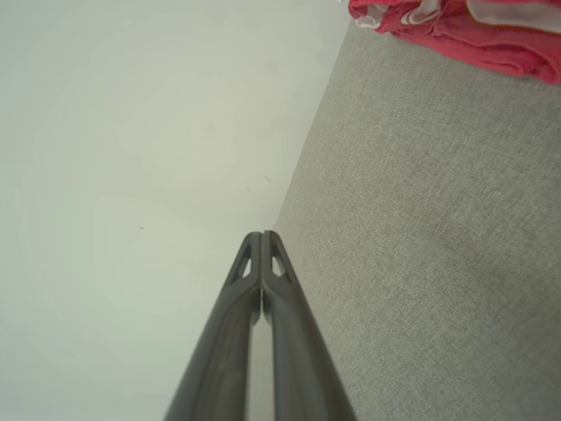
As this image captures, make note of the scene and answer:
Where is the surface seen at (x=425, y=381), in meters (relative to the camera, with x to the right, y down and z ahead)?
(0.083, 0.098, 0.158)

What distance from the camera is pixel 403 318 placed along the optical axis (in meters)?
0.18

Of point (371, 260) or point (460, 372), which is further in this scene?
point (371, 260)

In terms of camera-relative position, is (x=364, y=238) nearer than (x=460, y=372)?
No

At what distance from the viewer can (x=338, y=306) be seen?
0.25m

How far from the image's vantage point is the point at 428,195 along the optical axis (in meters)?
0.19

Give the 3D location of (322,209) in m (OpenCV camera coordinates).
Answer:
(0.048, -0.001, 0.332)

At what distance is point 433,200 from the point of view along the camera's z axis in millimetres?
184

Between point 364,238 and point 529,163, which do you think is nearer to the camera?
point 529,163

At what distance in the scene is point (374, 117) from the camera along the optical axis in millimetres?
280

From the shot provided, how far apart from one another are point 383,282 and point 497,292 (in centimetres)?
7.6

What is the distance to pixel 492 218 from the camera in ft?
0.49

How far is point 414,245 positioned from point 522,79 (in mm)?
105

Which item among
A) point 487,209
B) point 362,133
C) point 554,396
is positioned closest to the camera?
point 554,396

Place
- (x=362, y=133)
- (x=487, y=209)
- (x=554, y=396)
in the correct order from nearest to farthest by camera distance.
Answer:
1. (x=554, y=396)
2. (x=487, y=209)
3. (x=362, y=133)

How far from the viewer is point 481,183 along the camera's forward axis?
159mm

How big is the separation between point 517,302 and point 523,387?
0.04m

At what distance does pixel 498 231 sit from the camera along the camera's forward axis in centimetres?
14.4

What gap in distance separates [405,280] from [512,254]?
0.07 metres

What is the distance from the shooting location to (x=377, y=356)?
0.19 meters

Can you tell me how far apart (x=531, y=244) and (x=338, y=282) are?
0.15 m

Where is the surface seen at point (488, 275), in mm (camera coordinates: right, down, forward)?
(105, 33, 143)

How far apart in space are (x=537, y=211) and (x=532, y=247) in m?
0.02
